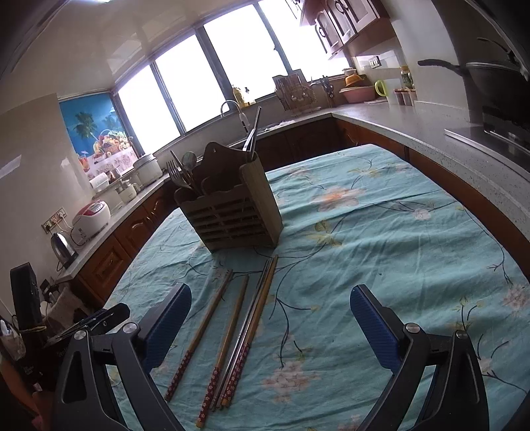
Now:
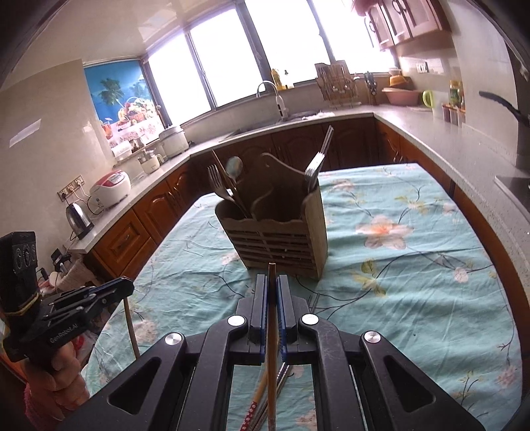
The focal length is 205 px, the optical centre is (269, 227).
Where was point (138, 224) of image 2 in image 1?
[120, 250]
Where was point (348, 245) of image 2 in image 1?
[302, 214]
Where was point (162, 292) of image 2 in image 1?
[138, 290]
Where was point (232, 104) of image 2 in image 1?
[199, 127]
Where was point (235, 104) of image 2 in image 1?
[202, 127]
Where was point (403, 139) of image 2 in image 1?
[359, 127]
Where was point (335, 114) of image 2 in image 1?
[295, 121]
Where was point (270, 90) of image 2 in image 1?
[233, 109]
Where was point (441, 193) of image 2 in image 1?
[393, 158]
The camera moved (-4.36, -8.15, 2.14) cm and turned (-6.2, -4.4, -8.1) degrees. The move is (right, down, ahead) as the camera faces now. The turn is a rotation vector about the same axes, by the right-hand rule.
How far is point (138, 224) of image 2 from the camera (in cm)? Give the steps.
In image 1: (120, 250)
Lens distortion: too large to triangulate
Depth by eye ≈ 104.5 cm
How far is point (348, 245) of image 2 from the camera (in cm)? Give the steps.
In image 1: (302, 214)
Lens distortion: too large to triangulate
Depth by eye ≈ 32.9 cm
